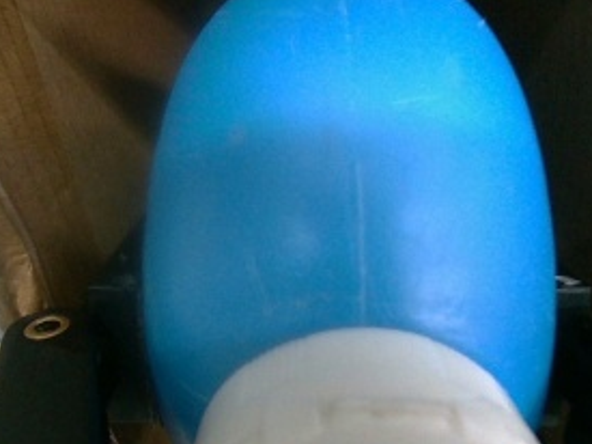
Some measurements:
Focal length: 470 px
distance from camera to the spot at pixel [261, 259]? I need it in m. 0.069 m.
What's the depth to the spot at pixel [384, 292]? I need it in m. 0.068 m.
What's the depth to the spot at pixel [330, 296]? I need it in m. 0.068 m.
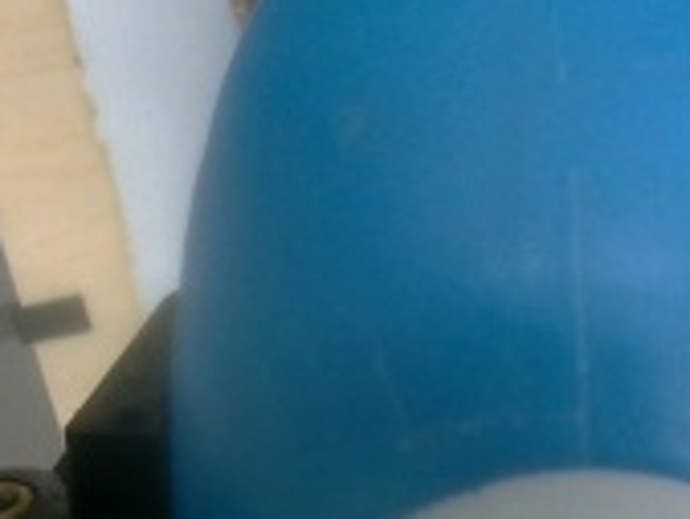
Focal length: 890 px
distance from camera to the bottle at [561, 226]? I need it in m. 0.064 m.
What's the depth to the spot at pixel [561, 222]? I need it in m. 0.064 m.
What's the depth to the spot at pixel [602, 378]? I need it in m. 0.062 m.
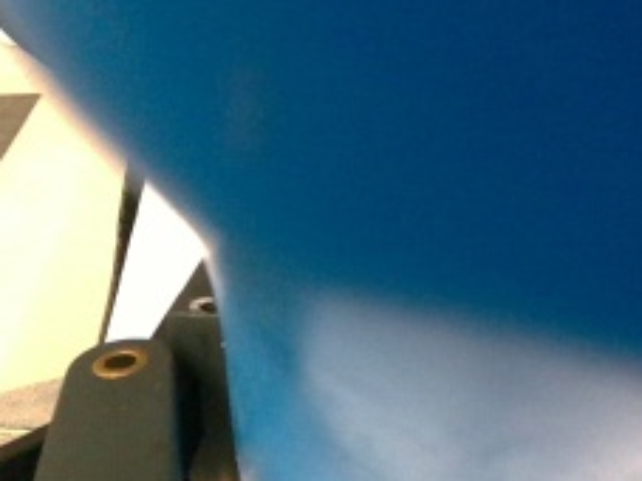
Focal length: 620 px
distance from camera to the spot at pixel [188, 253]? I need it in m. 0.255 m.
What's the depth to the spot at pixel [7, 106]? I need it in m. 1.546 m.
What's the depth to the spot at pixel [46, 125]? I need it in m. 1.471 m.
